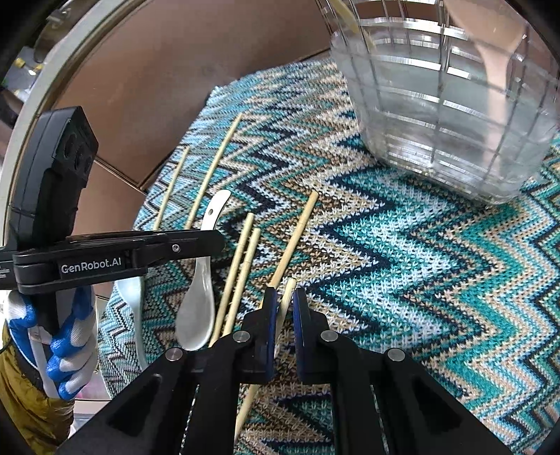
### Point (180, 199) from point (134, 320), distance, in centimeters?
15.7 centimeters

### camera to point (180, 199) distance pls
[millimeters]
243 millimeters

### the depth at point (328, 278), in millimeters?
132 millimeters

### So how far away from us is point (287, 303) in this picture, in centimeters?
13.7 centimeters

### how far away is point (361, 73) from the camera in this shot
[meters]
0.088 meters

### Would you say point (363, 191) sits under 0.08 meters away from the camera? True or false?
False

